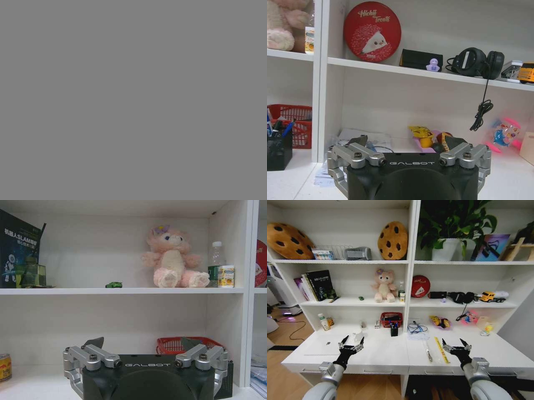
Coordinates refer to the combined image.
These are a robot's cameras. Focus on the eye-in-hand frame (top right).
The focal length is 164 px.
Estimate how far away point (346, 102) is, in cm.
75.1
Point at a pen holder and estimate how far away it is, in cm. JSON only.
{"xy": [279, 142], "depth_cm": 46.4}
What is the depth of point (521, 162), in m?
0.736
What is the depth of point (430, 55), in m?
0.651
